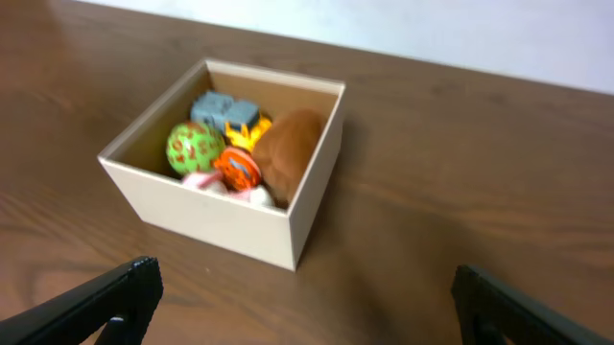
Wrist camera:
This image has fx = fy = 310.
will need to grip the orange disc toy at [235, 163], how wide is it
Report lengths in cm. I'd say 5.1 centimeters.
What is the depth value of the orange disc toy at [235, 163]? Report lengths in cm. Roughly 33.0 centimeters.
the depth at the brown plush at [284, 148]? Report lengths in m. Around 0.321 meters.
